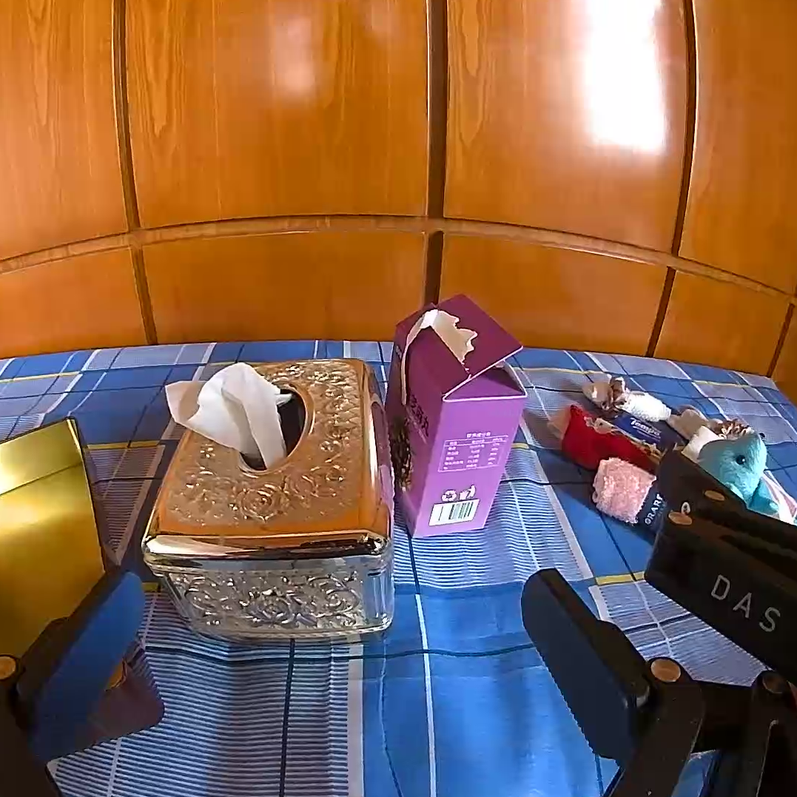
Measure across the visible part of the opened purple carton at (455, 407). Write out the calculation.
Real size ≈ 16.9 cm
Edges: (448, 298), (464, 532)
Apparent size = √((464 - 448)² + (532 - 298)²) = 235 px
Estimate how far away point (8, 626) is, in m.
0.250
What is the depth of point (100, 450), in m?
0.407
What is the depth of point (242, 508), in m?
0.204
